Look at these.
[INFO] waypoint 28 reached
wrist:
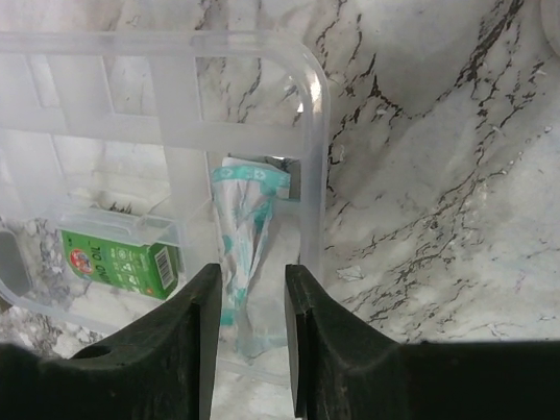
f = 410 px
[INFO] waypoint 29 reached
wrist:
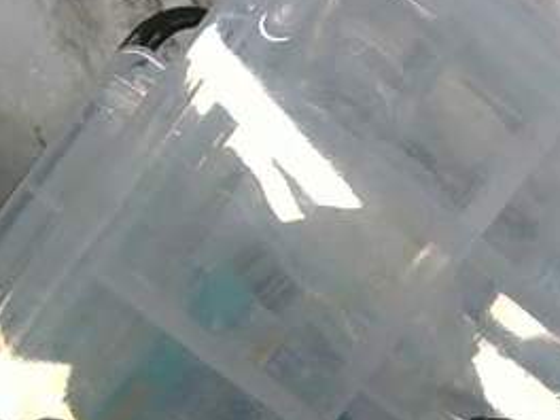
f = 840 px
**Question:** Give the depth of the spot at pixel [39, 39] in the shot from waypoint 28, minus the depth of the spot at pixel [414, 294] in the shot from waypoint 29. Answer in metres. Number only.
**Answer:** 0.027

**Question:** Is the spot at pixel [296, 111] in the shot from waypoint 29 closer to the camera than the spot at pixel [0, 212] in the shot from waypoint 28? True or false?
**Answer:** true

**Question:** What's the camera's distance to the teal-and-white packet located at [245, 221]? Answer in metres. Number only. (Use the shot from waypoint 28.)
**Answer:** 0.171

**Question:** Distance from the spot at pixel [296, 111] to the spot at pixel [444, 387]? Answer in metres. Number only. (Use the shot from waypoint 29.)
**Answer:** 0.057

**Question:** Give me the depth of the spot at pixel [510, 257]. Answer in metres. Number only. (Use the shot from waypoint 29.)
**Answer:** 0.154

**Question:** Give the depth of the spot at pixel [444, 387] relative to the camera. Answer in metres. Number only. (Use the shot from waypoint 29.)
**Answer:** 0.152

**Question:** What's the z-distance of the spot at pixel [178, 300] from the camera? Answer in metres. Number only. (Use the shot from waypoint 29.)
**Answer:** 0.152

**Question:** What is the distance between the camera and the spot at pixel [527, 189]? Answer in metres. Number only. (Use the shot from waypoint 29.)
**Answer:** 0.154

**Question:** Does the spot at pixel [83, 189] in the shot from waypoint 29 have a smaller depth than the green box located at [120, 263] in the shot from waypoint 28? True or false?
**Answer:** true

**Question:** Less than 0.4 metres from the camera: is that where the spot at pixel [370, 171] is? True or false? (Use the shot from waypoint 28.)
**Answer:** true

